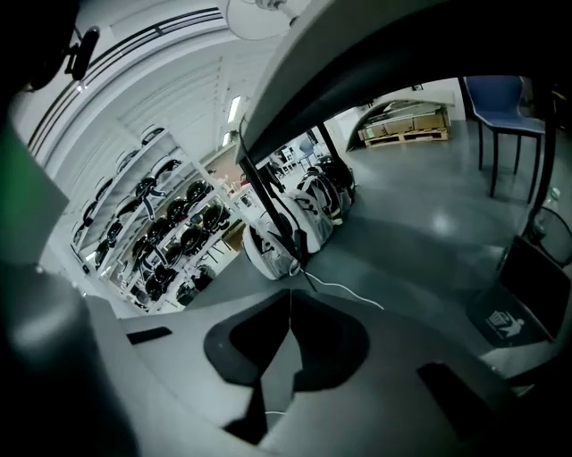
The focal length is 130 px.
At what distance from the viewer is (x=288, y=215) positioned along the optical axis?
0.817 metres

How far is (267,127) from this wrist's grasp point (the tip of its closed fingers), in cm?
29.6

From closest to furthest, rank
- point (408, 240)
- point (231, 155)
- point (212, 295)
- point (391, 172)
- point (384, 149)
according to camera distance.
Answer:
point (408, 240), point (391, 172), point (212, 295), point (384, 149), point (231, 155)

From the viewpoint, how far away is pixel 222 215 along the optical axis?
1539 mm

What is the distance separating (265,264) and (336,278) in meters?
0.429

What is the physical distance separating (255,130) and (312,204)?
2.080 feet

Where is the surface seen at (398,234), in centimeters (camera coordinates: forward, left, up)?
(64.3, -60.7, -5.2)

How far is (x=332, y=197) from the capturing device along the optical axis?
0.882 m

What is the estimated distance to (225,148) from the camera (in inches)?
203.42

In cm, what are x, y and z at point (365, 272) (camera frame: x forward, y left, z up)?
(61.4, -38.5, -24.2)

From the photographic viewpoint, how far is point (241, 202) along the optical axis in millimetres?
4461

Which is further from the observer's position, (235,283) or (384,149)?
(384,149)

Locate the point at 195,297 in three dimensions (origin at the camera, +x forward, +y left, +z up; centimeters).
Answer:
(153.5, 132.0, -101.7)

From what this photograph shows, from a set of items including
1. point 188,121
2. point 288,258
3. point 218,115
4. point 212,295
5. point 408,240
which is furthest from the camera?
point 218,115

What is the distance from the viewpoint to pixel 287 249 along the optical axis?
842 millimetres

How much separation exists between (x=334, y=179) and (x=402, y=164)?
82.9 centimetres

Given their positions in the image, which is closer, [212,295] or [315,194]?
[315,194]

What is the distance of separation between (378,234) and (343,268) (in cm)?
29.5

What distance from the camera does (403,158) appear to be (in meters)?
1.091

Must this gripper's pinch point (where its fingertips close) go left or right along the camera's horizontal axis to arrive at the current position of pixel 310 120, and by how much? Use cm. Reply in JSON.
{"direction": "right", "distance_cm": 3.6}

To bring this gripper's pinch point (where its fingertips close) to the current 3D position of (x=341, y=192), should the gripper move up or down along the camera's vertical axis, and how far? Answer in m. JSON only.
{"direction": "up", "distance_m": 0.287}

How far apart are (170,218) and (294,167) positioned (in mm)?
4208

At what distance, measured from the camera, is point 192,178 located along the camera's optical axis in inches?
63.08

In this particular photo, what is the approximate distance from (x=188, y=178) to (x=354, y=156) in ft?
7.962

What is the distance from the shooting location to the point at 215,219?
4.902 ft

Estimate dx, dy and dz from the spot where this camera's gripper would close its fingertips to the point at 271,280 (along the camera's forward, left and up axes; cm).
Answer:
(85.7, 13.2, -36.3)

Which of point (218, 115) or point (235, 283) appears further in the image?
point (218, 115)
